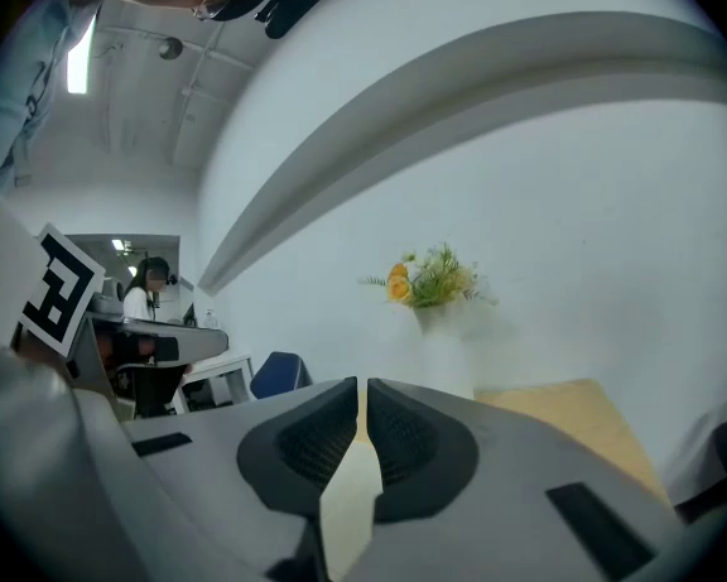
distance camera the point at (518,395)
13.0 in.
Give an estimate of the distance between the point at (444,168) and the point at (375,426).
21.6 in.
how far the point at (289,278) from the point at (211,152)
75.7 in.
